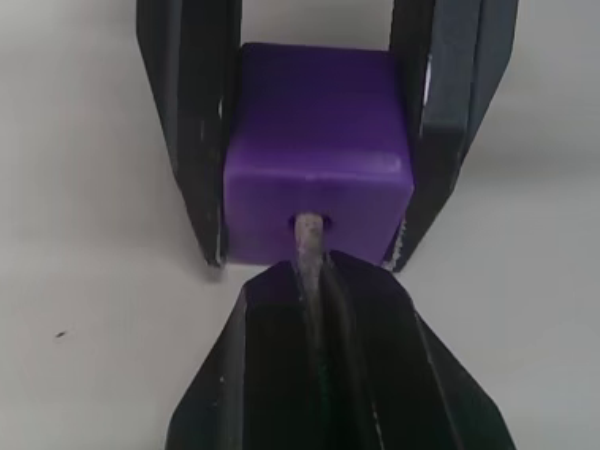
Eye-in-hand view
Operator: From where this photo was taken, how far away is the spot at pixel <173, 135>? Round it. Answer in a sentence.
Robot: That's 9 cm.
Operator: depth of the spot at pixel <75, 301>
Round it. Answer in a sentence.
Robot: Its depth is about 10 cm.
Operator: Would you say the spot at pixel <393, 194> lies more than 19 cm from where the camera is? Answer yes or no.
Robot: No.
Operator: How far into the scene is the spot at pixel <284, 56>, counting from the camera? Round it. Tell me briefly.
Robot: 11 cm.
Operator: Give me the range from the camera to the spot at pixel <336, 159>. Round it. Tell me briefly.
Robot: Maybe 9 cm.
